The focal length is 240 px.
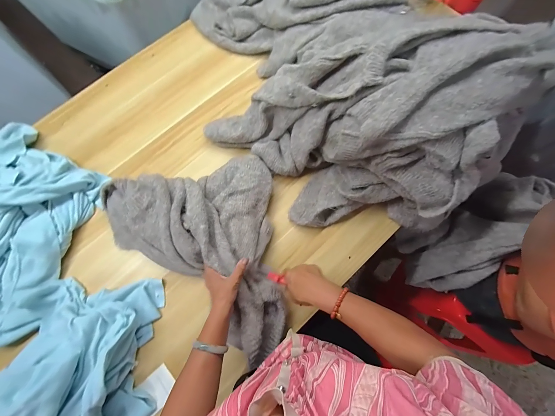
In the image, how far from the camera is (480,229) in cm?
73.8

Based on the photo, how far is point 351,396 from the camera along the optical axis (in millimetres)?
246

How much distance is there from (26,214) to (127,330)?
1.314ft

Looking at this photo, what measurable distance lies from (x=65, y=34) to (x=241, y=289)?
5.902 feet

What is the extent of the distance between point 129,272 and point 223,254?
0.28 m

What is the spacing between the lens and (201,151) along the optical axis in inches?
28.91

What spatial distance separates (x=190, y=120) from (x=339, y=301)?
2.212ft

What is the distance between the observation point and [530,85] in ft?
1.63

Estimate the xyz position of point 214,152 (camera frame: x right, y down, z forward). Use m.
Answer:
(-0.191, -0.168, 0.729)

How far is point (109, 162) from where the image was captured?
719 mm

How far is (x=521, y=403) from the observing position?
1150mm

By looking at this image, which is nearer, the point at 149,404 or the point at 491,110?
the point at 491,110

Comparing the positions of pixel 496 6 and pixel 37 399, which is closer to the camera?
pixel 37 399

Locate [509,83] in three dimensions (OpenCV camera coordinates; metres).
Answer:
(0.462, -0.247, 0.480)

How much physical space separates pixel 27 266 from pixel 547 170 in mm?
1783

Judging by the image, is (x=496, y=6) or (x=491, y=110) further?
(x=496, y=6)

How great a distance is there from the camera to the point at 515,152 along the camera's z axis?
1.03 m

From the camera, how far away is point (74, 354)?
50.6cm

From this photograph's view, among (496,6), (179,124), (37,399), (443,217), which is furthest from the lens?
(496,6)

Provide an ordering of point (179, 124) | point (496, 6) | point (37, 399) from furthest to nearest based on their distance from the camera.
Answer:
point (496, 6) → point (179, 124) → point (37, 399)

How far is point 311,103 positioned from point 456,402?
1.797 feet

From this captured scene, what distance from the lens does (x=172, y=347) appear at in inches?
23.46

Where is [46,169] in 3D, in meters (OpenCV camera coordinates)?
(-0.614, -0.104, 0.641)
